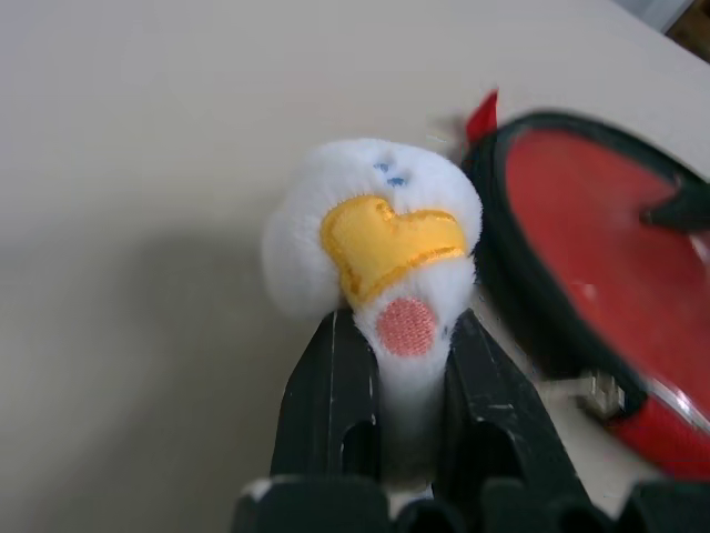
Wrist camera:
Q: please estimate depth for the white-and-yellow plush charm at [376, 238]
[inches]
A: about 3.0 inches
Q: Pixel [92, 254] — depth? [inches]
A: about 4.5 inches
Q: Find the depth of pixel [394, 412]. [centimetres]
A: about 6.8 centimetres
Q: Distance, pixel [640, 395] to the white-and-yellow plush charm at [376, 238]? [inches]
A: about 4.1 inches
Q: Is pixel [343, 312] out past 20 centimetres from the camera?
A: nope
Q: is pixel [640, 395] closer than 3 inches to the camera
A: nope
